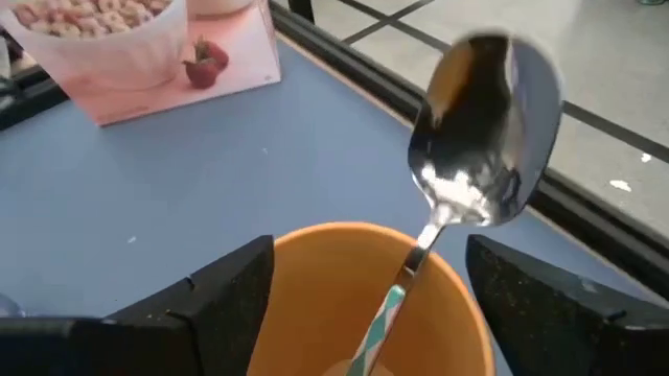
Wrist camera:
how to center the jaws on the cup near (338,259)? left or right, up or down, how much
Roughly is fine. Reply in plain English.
To aim the arm at the cup near (338,259), jog it 10 mm to the left and 7 mm down.
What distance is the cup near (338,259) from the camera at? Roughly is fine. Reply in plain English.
The depth of the cup near (338,259) is 114 mm.
